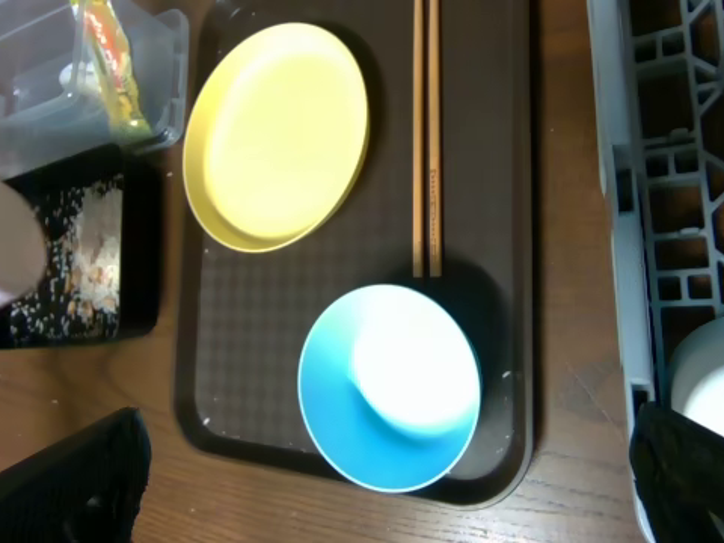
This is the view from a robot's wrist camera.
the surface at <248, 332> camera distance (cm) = 40.1
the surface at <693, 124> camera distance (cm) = 25.0
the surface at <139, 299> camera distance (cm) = 44.2
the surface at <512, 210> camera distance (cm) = 30.3
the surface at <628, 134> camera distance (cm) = 18.9
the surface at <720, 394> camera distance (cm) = 16.5
